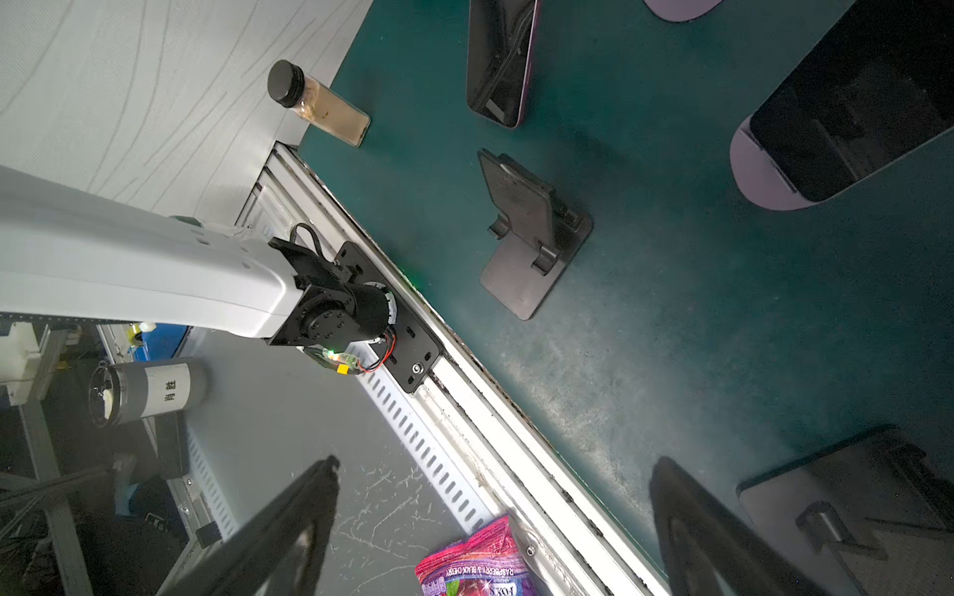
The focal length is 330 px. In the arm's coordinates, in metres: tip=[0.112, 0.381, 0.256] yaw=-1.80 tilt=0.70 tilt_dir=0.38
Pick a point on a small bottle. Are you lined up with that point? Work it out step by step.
Small bottle: pixel (296, 90)
Where the gripper would land, going straight down: (603, 373)
Gap right in the picture ≈ -0.296 m
Gap up in the picture ≈ 0.276 m
Picture right, in the arm's axes = (cos(yaw), sin(yaw)) = (cos(-1.80), sin(-1.80)) = (-0.227, -0.974)
Picture up, in the arm's axes = (-sin(yaw), cos(yaw)) = (0.974, -0.227)
Move = gap right × picture right + gap up × picture up = -0.296 × (-0.227, -0.974) + 0.276 × (0.974, -0.227) = (0.336, 0.226) m
Target = tip + move = (0.112, 0.381) + (0.336, 0.226) = (0.448, 0.607) m
Distance to move = √(0.336² + 0.226²) = 0.405 m
Lined up (within 0.02 m)? 0.405 ≥ 0.02, so no
